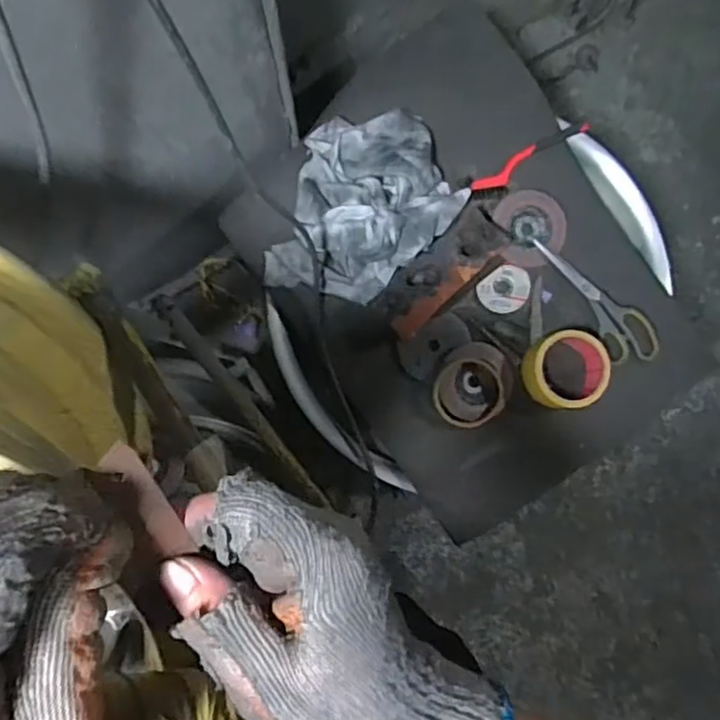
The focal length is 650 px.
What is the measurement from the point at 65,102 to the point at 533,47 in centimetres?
87.5

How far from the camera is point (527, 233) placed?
77.6 cm

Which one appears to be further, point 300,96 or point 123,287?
point 123,287

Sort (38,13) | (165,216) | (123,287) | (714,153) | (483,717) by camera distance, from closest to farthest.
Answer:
(483,717) → (38,13) → (165,216) → (123,287) → (714,153)

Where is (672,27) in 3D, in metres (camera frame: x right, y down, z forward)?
(0.565, -0.600, 1.180)

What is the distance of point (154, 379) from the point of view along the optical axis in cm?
46.6

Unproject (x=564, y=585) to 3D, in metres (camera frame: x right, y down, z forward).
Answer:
(0.347, 0.383, 1.110)

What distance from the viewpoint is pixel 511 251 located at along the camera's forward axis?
2.569 ft

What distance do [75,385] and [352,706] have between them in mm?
296

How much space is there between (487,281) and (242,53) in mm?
366

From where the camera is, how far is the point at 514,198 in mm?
777

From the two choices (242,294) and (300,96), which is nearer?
(300,96)

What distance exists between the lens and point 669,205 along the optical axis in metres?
1.163

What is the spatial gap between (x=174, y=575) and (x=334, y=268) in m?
0.540

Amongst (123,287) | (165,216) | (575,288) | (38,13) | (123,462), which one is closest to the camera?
(123,462)

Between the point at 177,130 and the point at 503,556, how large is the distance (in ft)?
2.796

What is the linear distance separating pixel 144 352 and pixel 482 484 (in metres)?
0.434

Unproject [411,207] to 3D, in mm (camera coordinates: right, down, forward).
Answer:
(57, -169, 726)

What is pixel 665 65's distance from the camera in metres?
1.193

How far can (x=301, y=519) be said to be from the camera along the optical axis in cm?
24.3

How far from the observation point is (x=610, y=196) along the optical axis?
2.596ft

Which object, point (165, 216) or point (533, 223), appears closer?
point (533, 223)

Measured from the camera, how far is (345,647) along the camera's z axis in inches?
9.27
